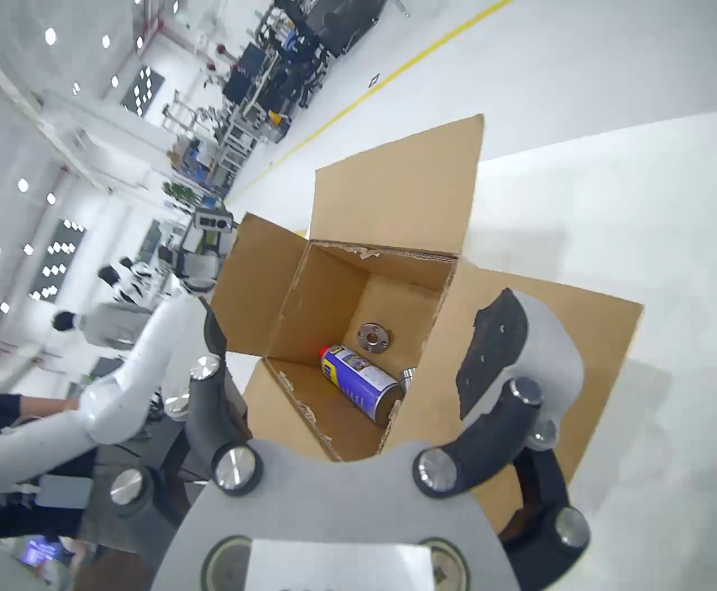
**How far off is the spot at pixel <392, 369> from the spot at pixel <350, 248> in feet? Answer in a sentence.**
The spot at pixel <392, 369> lies at a distance from the spot at pixel <350, 248> of about 0.7 ft.

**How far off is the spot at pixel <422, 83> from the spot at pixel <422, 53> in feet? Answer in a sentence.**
The spot at pixel <422, 83> lies at a distance from the spot at pixel <422, 53> of about 1.2 ft.

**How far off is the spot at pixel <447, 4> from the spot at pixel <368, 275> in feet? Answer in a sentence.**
The spot at pixel <447, 4> lies at a distance from the spot at pixel <368, 275> of about 8.8 ft.

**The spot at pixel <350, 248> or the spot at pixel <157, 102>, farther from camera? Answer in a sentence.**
Comparing the spot at pixel <350, 248> with the spot at pixel <157, 102>, the object at greater depth is the spot at pixel <157, 102>.

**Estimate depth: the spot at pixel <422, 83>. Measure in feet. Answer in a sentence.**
Relative to the camera, the spot at pixel <422, 83> sits at a depth of 5.9 ft.

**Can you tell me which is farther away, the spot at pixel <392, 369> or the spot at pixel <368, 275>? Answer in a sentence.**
Between the spot at pixel <392, 369> and the spot at pixel <368, 275>, the more distant from the lens is the spot at pixel <368, 275>.

